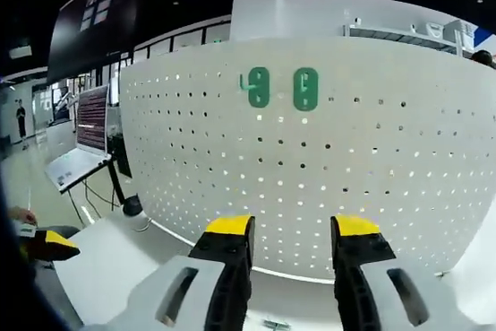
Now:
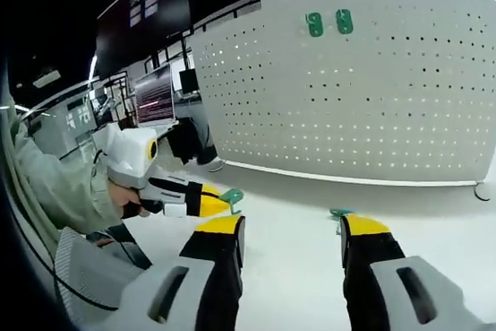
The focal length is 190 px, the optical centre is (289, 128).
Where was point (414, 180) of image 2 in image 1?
hidden
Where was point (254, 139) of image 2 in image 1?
[178, 212]
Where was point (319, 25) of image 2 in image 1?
[264, 89]
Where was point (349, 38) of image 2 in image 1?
[308, 118]
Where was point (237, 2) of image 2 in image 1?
[208, 20]
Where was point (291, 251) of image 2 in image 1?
out of view
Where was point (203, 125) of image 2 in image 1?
hidden
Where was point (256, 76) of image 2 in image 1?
[177, 143]
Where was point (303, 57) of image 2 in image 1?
[235, 135]
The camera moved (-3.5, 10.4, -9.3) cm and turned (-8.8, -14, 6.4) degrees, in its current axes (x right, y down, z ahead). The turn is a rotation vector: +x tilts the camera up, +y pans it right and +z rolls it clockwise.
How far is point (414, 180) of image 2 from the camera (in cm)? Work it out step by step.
Same point in image 1: hidden, so can't triangulate
Estimated depth ≈ 31.7 cm
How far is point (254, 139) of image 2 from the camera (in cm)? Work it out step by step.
Same point in image 1: (178, 212)
Lens distortion: too large to triangulate
Estimated depth ≈ 45.2 cm
